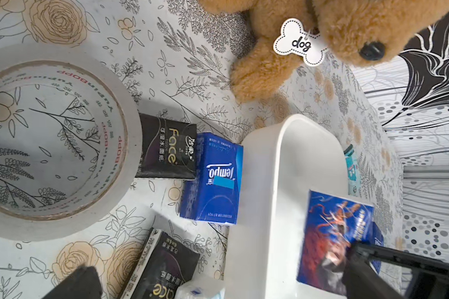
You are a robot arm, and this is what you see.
To place a cup beside the tape roll on the side away from the blue packet at <338, 218>, should it go right or left of the tape roll in the image? -> left
If the blue packet at <338, 218> were pushed to the right in the image, would it end up nearer the photo's centre? -> no
If the two vertical halves of the frame changed places, would the tape roll be found to the right of the centre line? -> yes
